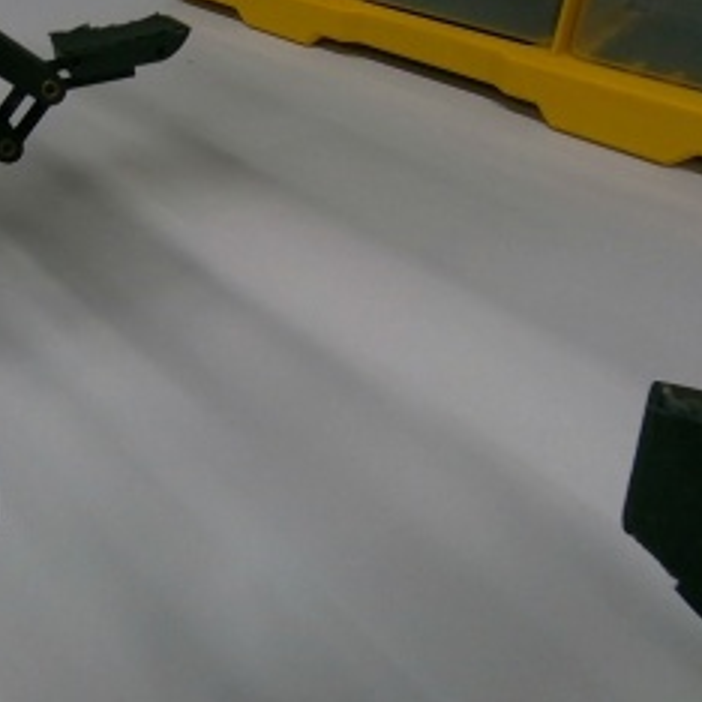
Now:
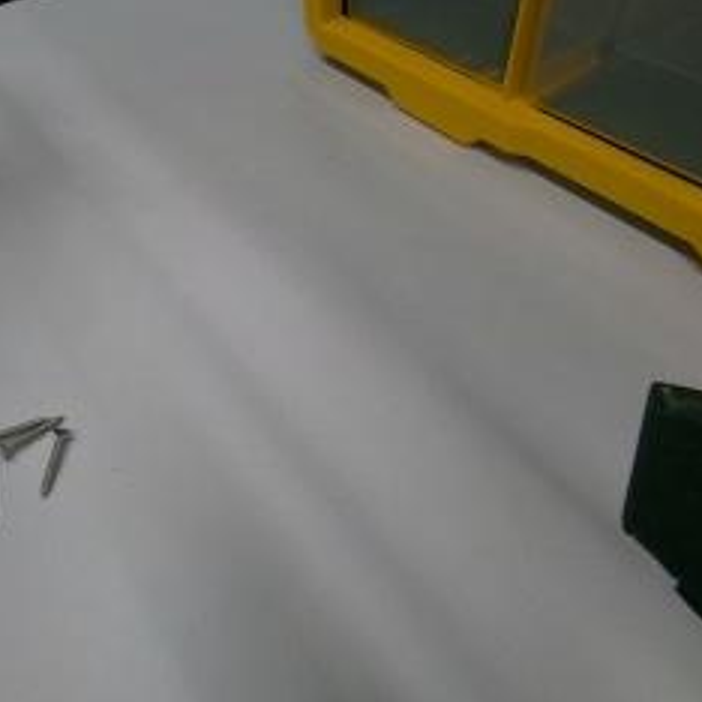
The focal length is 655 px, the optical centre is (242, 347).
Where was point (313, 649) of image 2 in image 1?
[193, 377]
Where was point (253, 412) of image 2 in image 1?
[130, 231]
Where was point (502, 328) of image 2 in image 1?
[345, 155]
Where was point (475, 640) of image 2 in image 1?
[334, 350]
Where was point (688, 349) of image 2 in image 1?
[496, 153]
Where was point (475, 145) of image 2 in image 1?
[316, 43]
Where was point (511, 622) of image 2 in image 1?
[363, 335]
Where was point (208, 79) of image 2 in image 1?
[77, 19]
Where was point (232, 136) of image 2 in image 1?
hidden
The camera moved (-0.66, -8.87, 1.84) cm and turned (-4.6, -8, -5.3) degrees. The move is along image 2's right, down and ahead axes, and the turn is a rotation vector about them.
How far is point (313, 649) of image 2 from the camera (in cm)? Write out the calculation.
In image 1: (193, 377)
Lens distortion: small
Corrected for the turn = (193, 377) rotated by (4.6, 8, 5.3) degrees = (284, 324)
Shift in y = 324 - 649 = -325 px
Pixels from centre = 324 - 347 = -23 px
Depth = (focal length * move down - pixels from centre * move ahead) / shift = (655 * (-8.87) - (-23) * 1.84) / (-325) = (-5809.85 - (-42.32)) / (-325) = -5767.53 / (-325) = 17.7 cm
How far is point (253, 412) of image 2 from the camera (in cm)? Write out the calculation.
In image 1: (130, 231)
Lens distortion: small
Corrected for the turn = (130, 231) rotated by (4.6, 8, 5.3) degrees = (235, 172)
Shift in y = 172 - 412 = -240 px
Pixels from centre = 172 - 347 = -175 px
Depth = (focal length * move down - pixels from centre * move ahead) / shift = (655 * (-8.87) - (-175) * 1.84) / (-240) = (-5809.85 - (-322)) / (-240) = -5487.85 / (-240) = 22.9 cm
